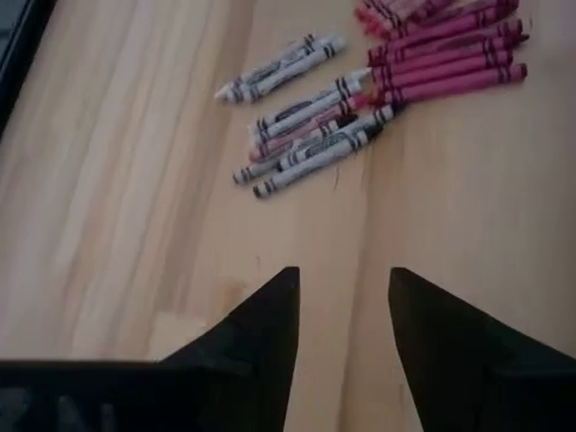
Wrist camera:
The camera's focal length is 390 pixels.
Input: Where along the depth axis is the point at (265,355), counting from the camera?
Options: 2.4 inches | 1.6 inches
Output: 2.4 inches
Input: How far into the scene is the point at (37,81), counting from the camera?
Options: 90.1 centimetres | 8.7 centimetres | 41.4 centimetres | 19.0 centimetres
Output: 41.4 centimetres
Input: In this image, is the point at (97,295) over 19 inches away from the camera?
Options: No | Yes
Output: No
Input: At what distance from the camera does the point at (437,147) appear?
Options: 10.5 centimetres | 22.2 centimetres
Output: 22.2 centimetres
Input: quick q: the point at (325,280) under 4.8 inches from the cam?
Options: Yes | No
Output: No
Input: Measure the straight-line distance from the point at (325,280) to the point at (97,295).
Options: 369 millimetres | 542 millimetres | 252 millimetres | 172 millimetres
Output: 172 millimetres
